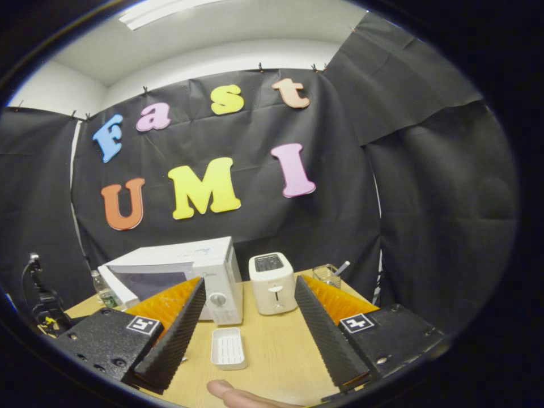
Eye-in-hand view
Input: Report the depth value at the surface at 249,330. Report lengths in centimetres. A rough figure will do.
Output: about 39cm
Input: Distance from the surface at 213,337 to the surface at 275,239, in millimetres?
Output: about 604mm
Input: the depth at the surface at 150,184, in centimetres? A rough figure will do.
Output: about 80cm
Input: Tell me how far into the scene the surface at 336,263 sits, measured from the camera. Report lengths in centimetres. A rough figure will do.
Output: about 90cm
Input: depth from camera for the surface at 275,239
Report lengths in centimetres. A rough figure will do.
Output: about 87cm
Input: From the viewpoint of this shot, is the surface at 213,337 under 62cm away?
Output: yes
